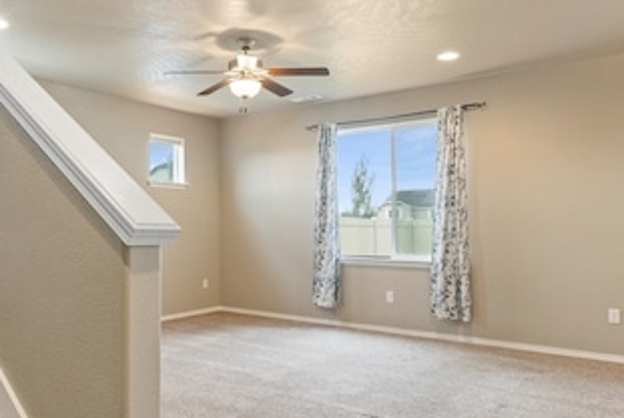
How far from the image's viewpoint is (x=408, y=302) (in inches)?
238

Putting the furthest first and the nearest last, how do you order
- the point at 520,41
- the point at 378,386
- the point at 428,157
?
the point at 428,157 → the point at 520,41 → the point at 378,386

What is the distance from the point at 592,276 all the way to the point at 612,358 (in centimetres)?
69

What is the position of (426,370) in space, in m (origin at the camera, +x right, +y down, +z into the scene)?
(0.85, 1.26, 4.50)

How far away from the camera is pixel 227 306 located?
718cm

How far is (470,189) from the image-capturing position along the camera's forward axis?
5757mm

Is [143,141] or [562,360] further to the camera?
[143,141]

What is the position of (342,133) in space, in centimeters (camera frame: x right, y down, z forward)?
(28, -83, 658)

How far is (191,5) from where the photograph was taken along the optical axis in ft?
11.7

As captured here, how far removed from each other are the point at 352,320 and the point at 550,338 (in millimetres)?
1929

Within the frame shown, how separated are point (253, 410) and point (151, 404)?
7.26ft

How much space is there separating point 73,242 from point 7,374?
50 centimetres

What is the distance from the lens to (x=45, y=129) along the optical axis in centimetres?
138

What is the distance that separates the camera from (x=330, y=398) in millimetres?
3659

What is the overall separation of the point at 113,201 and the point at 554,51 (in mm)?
4645

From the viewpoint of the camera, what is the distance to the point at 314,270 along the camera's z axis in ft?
21.3

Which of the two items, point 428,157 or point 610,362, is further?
point 428,157

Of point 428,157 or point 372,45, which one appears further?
point 428,157

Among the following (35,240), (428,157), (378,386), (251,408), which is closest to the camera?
(35,240)

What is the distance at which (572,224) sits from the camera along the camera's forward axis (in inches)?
209

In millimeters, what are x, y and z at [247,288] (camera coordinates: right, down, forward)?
(-852, 1018, 7033)

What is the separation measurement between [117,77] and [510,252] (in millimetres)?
4013

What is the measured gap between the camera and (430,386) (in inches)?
160
